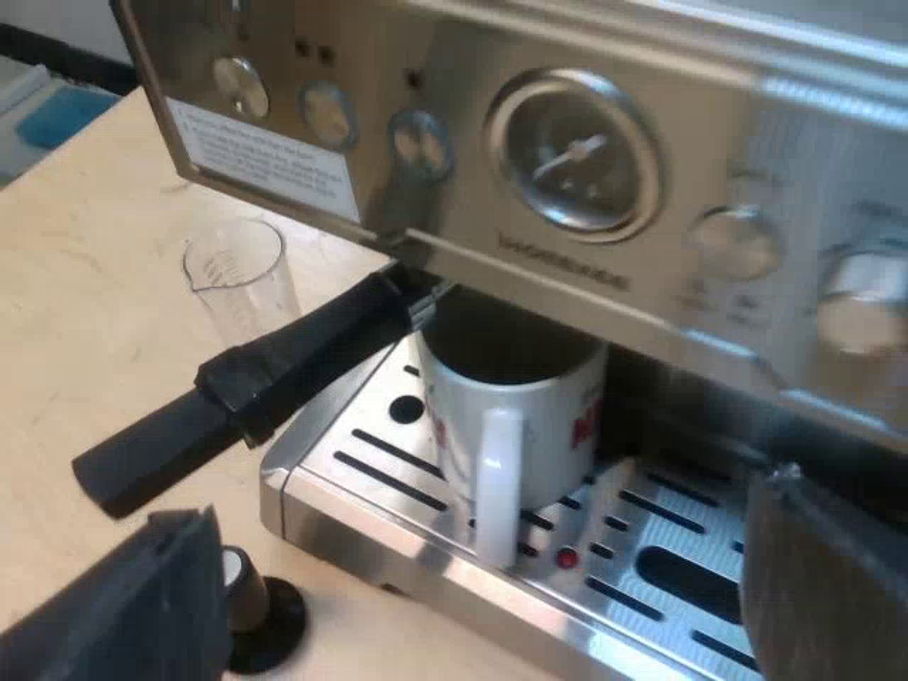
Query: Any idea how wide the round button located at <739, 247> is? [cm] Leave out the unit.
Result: 1.9
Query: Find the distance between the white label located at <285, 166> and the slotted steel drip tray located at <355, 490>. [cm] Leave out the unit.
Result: 19.9
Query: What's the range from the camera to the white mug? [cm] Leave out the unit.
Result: 36.6
